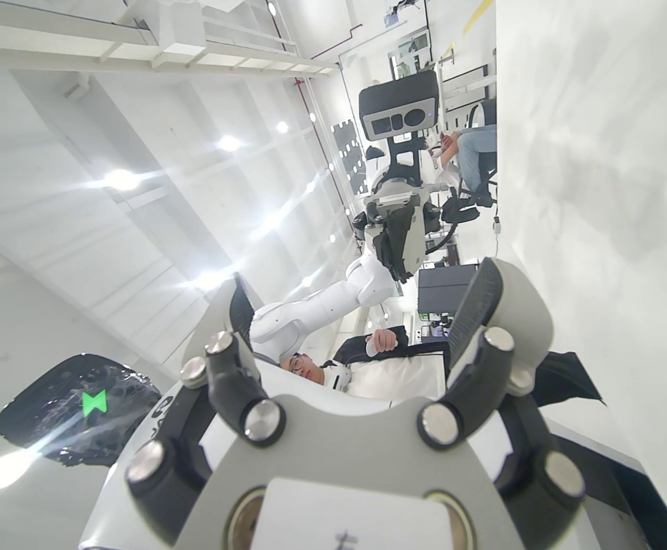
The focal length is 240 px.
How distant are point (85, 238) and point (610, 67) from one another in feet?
16.090

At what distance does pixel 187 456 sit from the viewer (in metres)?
0.061

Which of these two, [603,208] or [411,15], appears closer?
[603,208]

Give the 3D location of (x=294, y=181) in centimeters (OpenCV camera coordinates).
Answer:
(-148.0, -189.9, 580.6)

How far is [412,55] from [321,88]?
95.25 inches

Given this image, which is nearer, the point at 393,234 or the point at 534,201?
the point at 393,234

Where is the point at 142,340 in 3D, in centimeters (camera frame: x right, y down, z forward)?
(-335.8, 132.3, 369.1)

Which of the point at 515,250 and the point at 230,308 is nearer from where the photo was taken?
the point at 230,308

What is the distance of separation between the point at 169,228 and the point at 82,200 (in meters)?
1.005

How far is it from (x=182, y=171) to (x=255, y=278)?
233.8cm

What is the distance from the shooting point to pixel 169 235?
3.951m

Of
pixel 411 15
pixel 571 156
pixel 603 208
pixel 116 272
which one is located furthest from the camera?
pixel 411 15

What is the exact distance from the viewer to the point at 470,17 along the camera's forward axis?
300.5 centimetres

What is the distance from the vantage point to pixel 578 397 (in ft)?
2.321

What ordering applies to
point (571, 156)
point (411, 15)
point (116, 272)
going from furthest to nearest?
point (411, 15), point (116, 272), point (571, 156)

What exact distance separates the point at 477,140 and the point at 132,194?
4.764 meters

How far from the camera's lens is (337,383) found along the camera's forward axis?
94.2 cm

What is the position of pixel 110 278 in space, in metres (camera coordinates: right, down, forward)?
(-3.531, 0.315, 3.373)

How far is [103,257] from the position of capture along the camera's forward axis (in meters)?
3.322

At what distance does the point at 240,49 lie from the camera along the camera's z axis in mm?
4391

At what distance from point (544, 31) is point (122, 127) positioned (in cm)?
529.8

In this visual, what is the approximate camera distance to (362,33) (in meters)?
5.330

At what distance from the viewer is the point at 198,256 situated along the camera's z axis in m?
4.271
